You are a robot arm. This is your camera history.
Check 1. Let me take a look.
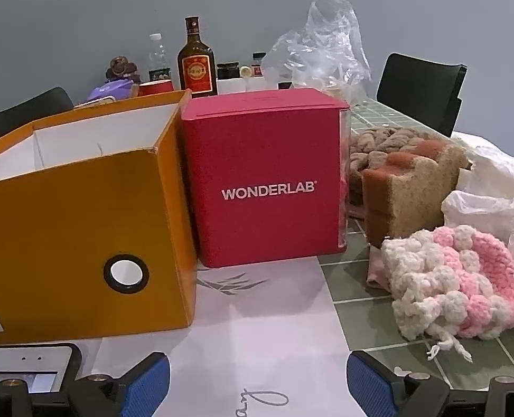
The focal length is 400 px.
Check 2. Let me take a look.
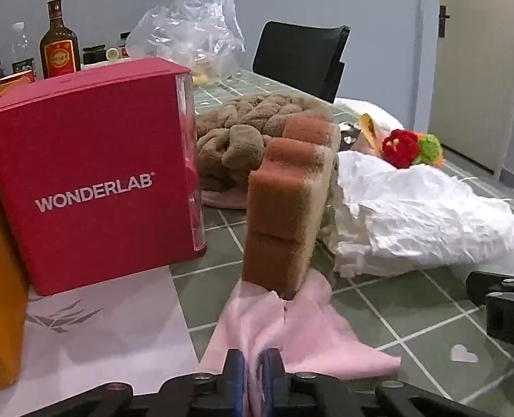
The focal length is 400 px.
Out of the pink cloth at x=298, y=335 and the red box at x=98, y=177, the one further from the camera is the red box.
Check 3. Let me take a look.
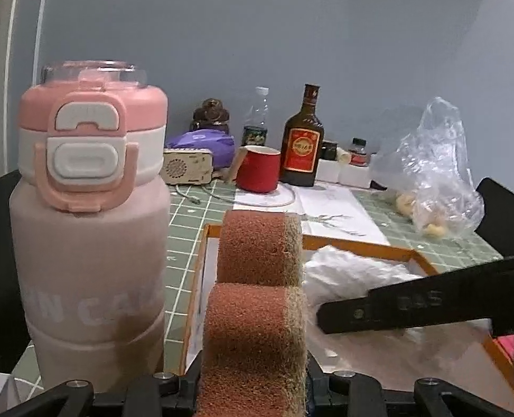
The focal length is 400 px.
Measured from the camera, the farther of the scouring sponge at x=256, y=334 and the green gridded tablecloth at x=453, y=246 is the green gridded tablecloth.
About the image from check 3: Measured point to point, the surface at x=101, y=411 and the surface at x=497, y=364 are 25.5 cm apart.
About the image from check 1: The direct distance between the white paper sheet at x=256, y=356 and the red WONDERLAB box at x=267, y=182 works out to 12.4 cm.
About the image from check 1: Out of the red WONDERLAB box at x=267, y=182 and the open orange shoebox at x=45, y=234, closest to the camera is the open orange shoebox.
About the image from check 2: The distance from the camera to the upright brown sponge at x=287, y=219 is 18.8 cm.
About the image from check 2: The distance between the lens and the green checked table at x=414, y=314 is 20.0 cm.
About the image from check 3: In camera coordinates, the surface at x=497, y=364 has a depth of 22.2 cm.
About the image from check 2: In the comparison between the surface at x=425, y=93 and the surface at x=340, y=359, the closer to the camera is the surface at x=340, y=359.
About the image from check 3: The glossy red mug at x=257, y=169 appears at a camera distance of 84.2 cm.
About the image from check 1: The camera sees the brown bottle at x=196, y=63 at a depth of 99.9 cm.
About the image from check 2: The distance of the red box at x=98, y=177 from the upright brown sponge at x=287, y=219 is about 10.5 cm.
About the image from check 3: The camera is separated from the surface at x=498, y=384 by 21.0 cm.
